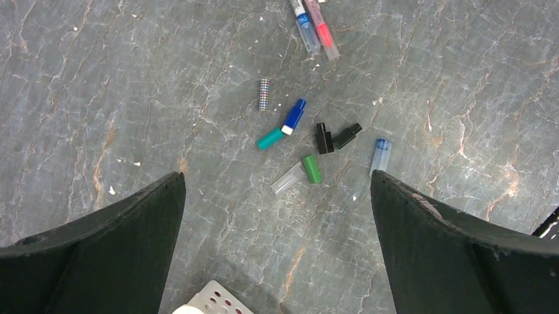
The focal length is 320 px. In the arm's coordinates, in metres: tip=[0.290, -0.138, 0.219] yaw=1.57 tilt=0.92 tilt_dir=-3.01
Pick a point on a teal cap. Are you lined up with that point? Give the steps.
Teal cap: pixel (274, 135)
Going straight down, the gripper lands at: (307, 160)
Offset right in the picture ~ -0.037 m
Offset up in the picture ~ 0.028 m
Picture right, in the arm's axes = (cos(yaw), sin(yaw)) = (cos(1.57), sin(1.57)) = (0.001, 1.000)
Picture up, in the arm's axes = (-sin(yaw), cos(yaw)) = (-1.000, 0.001)
Move = offset right * picture right + offset up * picture up = -0.037 * (0.001, 1.000) + 0.028 * (-1.000, 0.001) = (-0.028, -0.037) m
Goal = tip + move = (0.290, -0.138) + (-0.028, -0.037) = (0.262, -0.175) m
Length of the move = sqrt((-0.028)**2 + (-0.037)**2) = 0.046 m
Lined up (within 0.02 m)? 0.046 >= 0.02, so no
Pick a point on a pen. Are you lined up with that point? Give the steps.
Pen: pixel (307, 32)
Going straight down, the gripper lands at: (307, 160)
Offset right in the picture ~ 0.000 m
Offset up in the picture ~ 0.140 m
Picture right, in the arm's axes = (cos(yaw), sin(yaw)) = (cos(1.57), sin(1.57)) = (0.001, 1.000)
Picture up, in the arm's axes = (-sin(yaw), cos(yaw)) = (-1.000, 0.001)
Move = offset right * picture right + offset up * picture up = 0.000 * (0.001, 1.000) + 0.140 * (-1.000, 0.001) = (-0.140, 0.000) m
Goal = tip + move = (0.290, -0.138) + (-0.140, 0.000) = (0.150, -0.138) m
Length of the move = sqrt((-0.140)**2 + 0.000**2) = 0.140 m
Lined up (within 0.02 m)? 0.140 >= 0.02, so no
